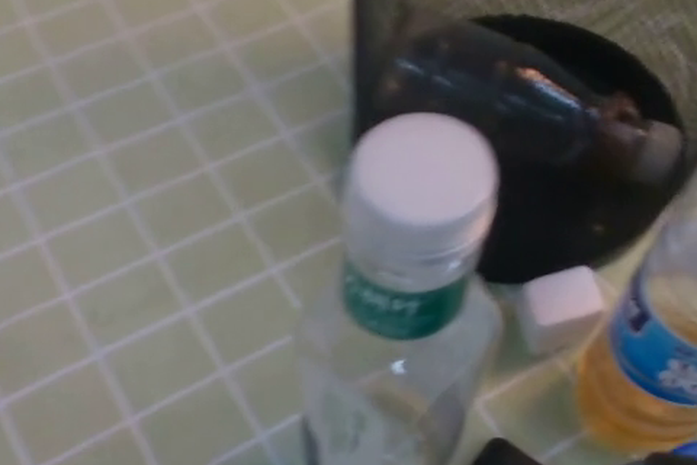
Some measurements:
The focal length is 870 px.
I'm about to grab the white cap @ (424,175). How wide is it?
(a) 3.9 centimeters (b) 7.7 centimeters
a
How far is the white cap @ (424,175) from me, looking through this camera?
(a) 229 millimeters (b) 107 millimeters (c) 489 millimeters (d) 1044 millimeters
a
